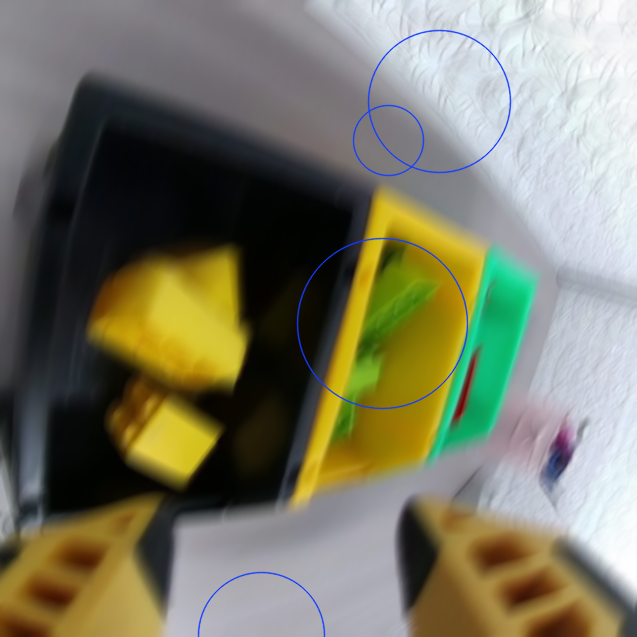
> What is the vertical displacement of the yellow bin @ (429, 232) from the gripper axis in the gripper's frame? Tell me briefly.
Roughly 2.5 centimetres up.
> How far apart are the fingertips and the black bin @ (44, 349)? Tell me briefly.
My estimate: 7.4 centimetres.
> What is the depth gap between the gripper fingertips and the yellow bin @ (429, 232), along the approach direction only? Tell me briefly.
The yellow bin @ (429, 232): 13.6 centimetres.
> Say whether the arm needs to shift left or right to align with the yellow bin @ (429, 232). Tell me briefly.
Going by the photo, right.
